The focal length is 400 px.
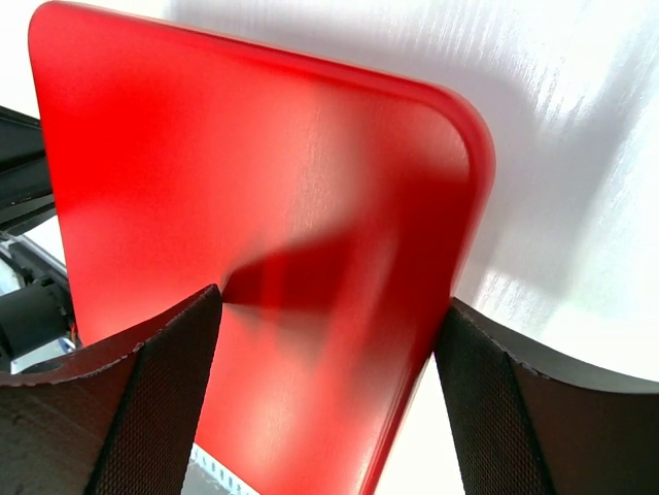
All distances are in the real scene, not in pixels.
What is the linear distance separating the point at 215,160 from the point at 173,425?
0.258 feet

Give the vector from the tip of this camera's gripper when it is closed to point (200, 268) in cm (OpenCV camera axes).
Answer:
(-4.6, -1.0, 0.1)

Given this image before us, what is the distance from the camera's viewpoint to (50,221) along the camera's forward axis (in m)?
0.39

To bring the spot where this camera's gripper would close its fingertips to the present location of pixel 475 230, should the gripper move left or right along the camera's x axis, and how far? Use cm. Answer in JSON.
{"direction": "right", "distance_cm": 4.1}

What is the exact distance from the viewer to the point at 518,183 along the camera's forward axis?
0.14m

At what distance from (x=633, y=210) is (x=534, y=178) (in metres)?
0.03

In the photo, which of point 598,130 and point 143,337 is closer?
point 143,337

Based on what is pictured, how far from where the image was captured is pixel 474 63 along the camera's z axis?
13.8 centimetres

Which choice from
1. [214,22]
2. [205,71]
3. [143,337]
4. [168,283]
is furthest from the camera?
[214,22]

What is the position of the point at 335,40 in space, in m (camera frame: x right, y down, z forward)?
(0.002, -0.084, 0.163)

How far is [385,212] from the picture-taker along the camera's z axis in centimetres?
10.7

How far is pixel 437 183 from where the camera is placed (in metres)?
0.10

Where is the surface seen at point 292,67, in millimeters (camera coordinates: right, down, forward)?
(-10, -48, 108)

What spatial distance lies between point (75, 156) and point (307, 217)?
0.11 m

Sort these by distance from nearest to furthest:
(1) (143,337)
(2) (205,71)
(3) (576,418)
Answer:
(3) (576,418)
(1) (143,337)
(2) (205,71)

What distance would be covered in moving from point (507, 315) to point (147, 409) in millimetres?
135

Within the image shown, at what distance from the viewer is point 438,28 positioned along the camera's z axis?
14.0cm

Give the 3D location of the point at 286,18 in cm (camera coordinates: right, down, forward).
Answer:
(-1.9, -9.8, 17.1)

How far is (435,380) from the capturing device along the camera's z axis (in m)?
0.20

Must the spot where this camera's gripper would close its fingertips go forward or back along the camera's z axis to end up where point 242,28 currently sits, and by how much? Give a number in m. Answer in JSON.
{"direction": "forward", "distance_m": 0.036}

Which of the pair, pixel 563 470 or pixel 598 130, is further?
pixel 598 130

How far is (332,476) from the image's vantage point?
15.0 centimetres

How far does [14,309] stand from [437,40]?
0.44 metres

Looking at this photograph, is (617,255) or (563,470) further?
(617,255)

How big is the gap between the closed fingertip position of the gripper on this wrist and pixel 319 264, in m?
0.03

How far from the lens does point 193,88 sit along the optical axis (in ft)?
0.41

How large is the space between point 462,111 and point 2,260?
1.907ft
